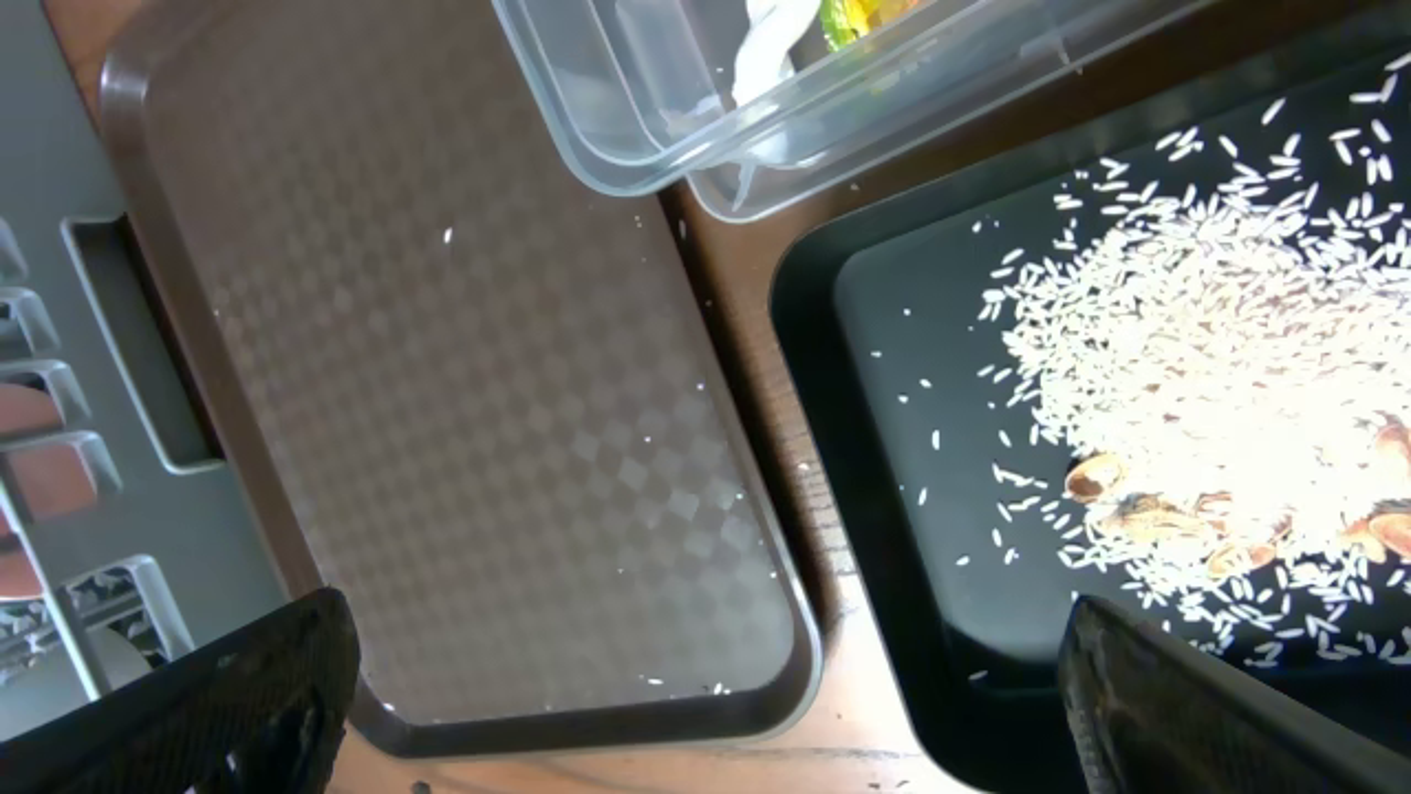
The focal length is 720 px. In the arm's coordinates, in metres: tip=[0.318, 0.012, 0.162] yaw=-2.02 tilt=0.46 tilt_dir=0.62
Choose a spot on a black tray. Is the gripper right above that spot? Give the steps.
Black tray: pixel (885, 276)
Spot straight below the gripper: (898, 404)
Offset right in the picture ≈ -0.006 m
Offset up in the picture ≈ 0.043 m
Picture right, in the arm's axes = (cos(yaw), sin(yaw)) = (cos(-2.02), sin(-2.02)) = (-0.434, -0.901)
Picture up, in the arm's axes = (-sin(yaw), cos(yaw)) = (0.901, -0.434)
Move = offset right × picture right + offset up × picture up = -0.006 × (-0.434, -0.901) + 0.043 × (0.901, -0.434) = (0.041, -0.013) m
Goal = tip + move = (0.318, 0.012) + (0.041, -0.013) = (0.359, -0.001) m
Length of the move = √(0.041² + (-0.013)²) = 0.043 m
Lined up (within 0.02 m)? 0.043 ≥ 0.02, so no
